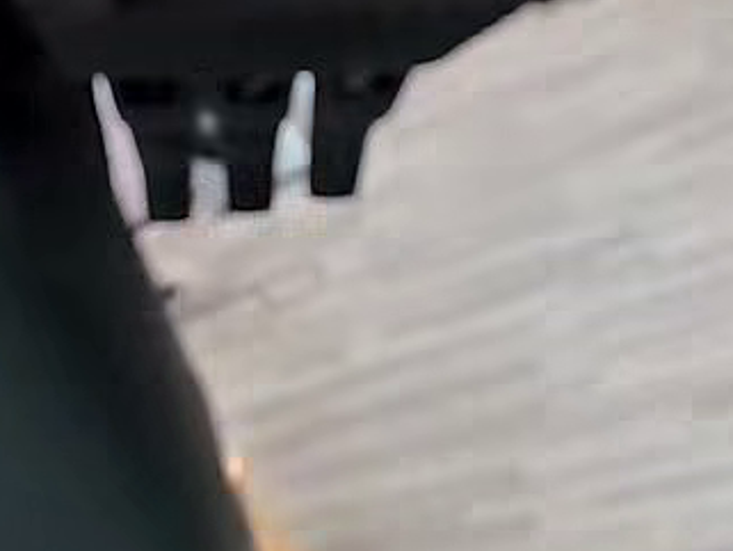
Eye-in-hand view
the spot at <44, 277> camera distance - 6.3 cm
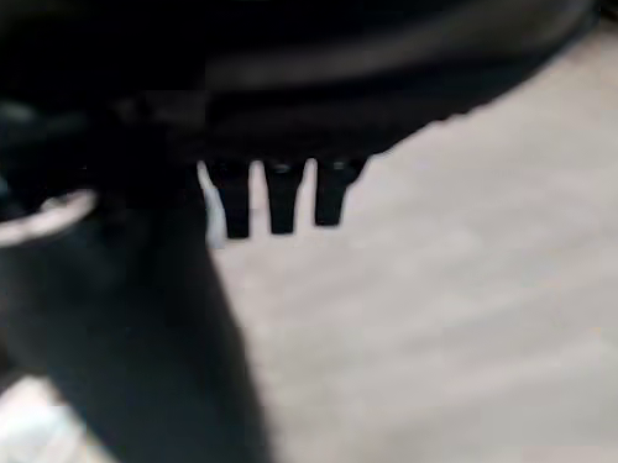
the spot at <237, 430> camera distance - 10.1 cm
